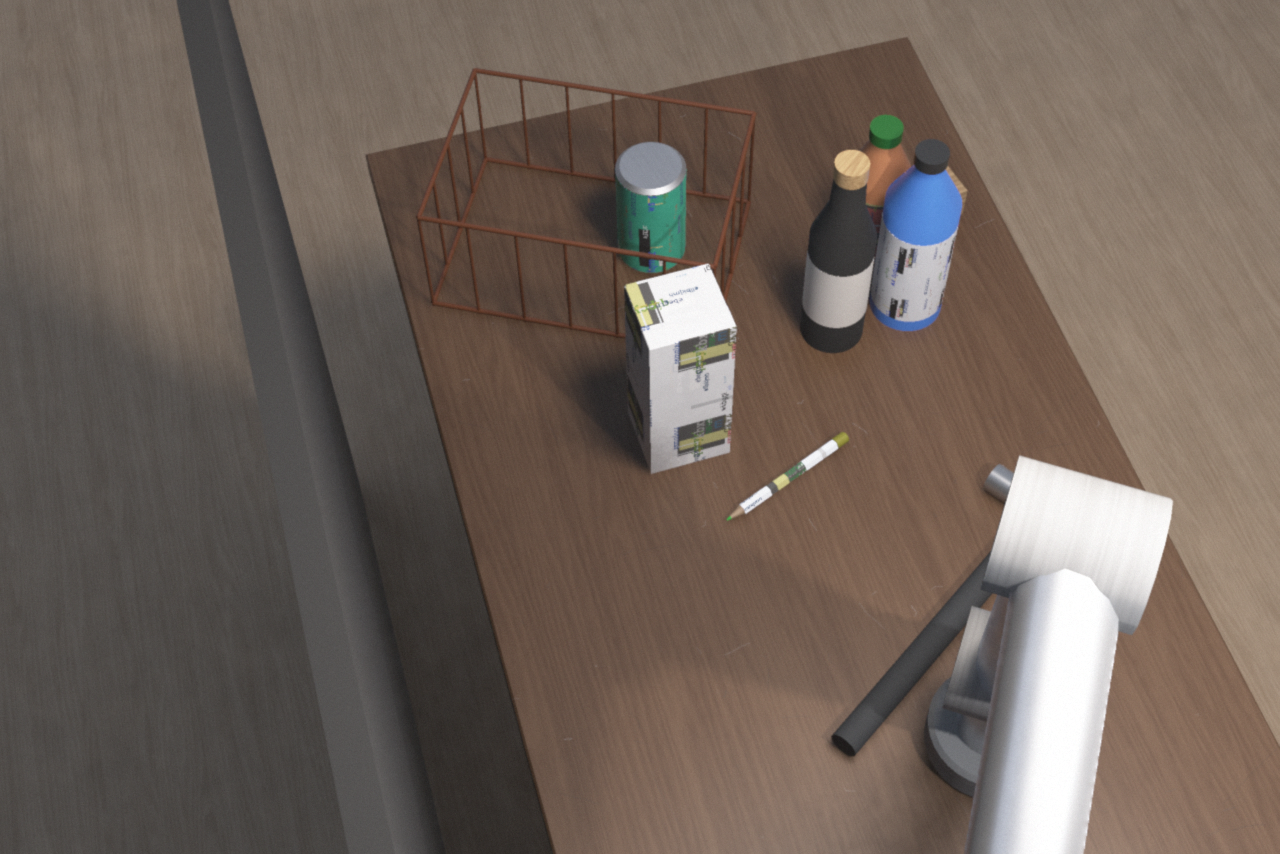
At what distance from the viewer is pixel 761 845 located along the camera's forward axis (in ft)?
4.62

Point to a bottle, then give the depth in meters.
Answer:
[916,241], 1.579 meters

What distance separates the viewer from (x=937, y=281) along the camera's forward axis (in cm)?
163.5

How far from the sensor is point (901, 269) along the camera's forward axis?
1616mm

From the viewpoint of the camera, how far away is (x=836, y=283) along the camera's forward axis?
62.48 inches

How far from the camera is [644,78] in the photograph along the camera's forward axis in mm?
2716

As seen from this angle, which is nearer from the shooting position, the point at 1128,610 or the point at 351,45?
the point at 1128,610

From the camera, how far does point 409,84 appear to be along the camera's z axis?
8.907 feet

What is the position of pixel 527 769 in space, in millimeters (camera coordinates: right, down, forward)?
(-132, 403, 2092)

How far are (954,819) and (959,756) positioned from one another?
52mm

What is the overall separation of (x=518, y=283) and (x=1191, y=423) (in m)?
1.06

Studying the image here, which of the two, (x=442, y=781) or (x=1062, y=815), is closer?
(x=1062, y=815)

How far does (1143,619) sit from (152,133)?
174.2 centimetres

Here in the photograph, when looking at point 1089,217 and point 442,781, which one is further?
point 1089,217

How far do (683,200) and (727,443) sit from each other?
0.24 m

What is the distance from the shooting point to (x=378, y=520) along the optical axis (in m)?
2.28

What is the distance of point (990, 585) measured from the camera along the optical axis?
3.305 feet

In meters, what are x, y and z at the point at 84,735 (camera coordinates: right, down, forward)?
(-0.664, 0.369, 2.123)
